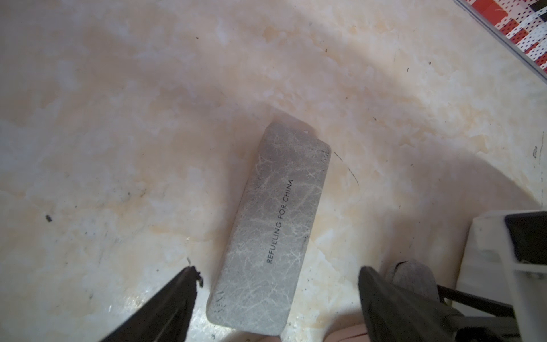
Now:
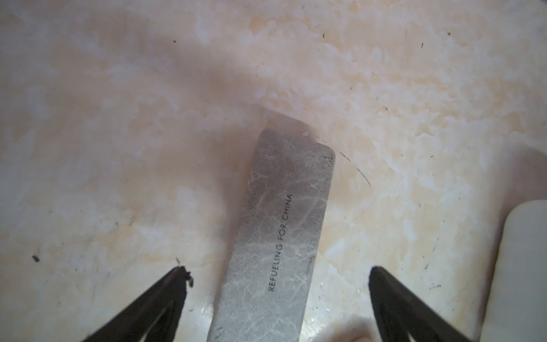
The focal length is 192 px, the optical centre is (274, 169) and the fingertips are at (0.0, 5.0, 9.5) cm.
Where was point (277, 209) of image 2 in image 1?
[279, 192]
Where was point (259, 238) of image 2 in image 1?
[262, 214]
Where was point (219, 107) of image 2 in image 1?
[232, 100]
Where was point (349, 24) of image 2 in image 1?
[348, 44]
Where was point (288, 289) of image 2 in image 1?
[284, 263]
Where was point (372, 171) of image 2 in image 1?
[360, 172]
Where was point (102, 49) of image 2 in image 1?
[131, 36]
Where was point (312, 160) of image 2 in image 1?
[311, 152]
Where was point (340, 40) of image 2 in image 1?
[340, 56]
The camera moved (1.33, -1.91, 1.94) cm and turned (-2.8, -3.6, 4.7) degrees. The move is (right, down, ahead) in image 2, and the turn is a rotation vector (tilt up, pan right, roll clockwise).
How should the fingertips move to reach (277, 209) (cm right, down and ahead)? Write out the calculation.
In image 1: (279, 192)
Lens distortion: small
Without the rotation = (279, 192) rotated by (2.8, 3.6, -4.7) degrees = (293, 182)
Parallax in y = 182 - 209 = -27 px
Pixels from centre = 182 - 169 = 13 px
Depth = (focal length * move down - pixels from centre * move ahead) / parallax = (192 * (-1.91) - 13 * 1.94) / (-27) = (-366.72 - 25.22) / (-27) = -391.94 / (-27) = 14.5 cm
Right of the camera = (x - centre x) * depth / focal length = (277 - 274) * 14.5 / 192 = 0.2 cm
Down from the camera = (y - centre y) * depth / focal length = (209 - 169) * 14.5 / 192 = 3.0 cm
Offset = (right, down, depth) - fingertips = (0.2, 3.0, 14.5) - (0.0, 5.0, 9.5) = (0.2, -2.0, 5.0) cm
Between the fingers? no
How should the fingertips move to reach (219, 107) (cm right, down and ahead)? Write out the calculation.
In image 1: (232, 100)
Lens distortion: small
Without the rotation = (232, 100) rotated by (2.8, 3.6, -4.7) degrees = (238, 93)
Parallax in x = 238 - 219 = 19 px
Pixels from centre = 238 - 274 = -36 px
Depth = (focal length * move right - pixels from centre * move ahead) / parallax = (192 * 1.33 - (-36) * 1.94) / 19 = (255.36 - (-69.84)) / 19 = 325.2 / 19 = 17.1 cm
Right of the camera: about -4.9 cm
Down from the camera: about -5.1 cm
Offset = (right, down, depth) - fingertips = (-4.9, -5.1, 17.1) - (0.0, 5.0, 9.5) = (-4.9, -10.1, 7.6) cm
Between the fingers? no
